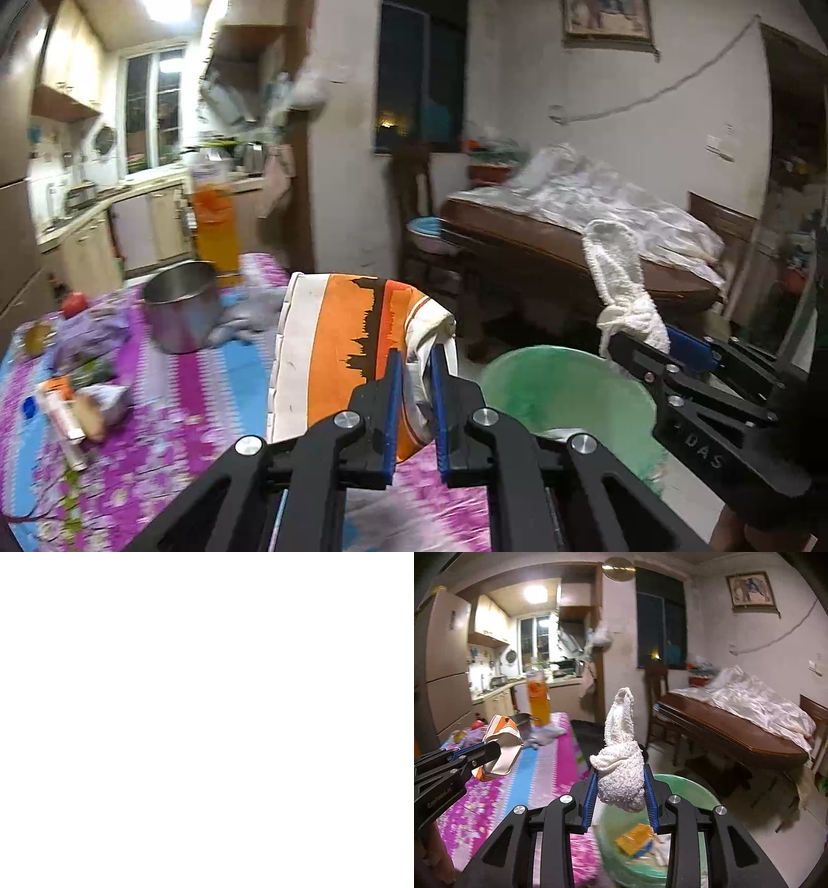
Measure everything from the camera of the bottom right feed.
Which of the green basin at x=698, y=792 and the surface at x=751, y=789 is the camera farther from?
A. the surface at x=751, y=789
B. the green basin at x=698, y=792
Answer: A.
Tell me the distance from the viewpoint to the crumpled white cloth at x=621, y=759.
A. 2 inches
B. 4 inches
Answer: B.
Which one is closer to the lens, the wooden table at x=738, y=720 or the surface at x=651, y=701, in this image?
A. the surface at x=651, y=701
B. the wooden table at x=738, y=720
Answer: B.
What's the camera's distance to the surface at x=725, y=614?
A. 48 inches
B. 76 inches
Answer: A.
Need depth of the surface at x=612, y=608 from the camera.
A. 7 inches
B. 25 inches
C. 48 inches
D. 13 inches
Answer: C.
What's the depth to the surface at x=741, y=671?
A. 82 inches
B. 28 inches
C. 47 inches
Answer: C.
Check which of the surface at x=596, y=739 and the surface at x=629, y=784 is farther from the camera.
A. the surface at x=596, y=739
B. the surface at x=629, y=784
Answer: A.
